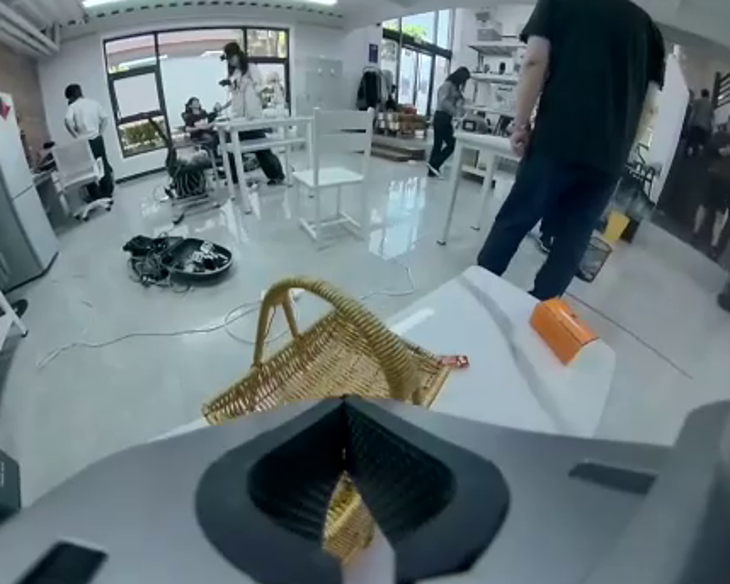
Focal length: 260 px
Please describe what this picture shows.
The picture shows a bright indoor workspace with a glossy floor, several people, white furniture and, in the foreground, a white table bearing a woven item and an orange object above a dark gripper.
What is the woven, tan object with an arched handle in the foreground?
It is a wicker basket.
Report the depth value at point (169, 252). (Unit: metres) Return JSON.
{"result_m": 1.27}
How far back from the basket @ (336, 358) is point (465, 191) along the optical axis (metres)? Return JSON.
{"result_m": 2.67}
point (507, 169) vs point (562, 343), which is further away
Return JSON.
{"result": "point (507, 169)"}
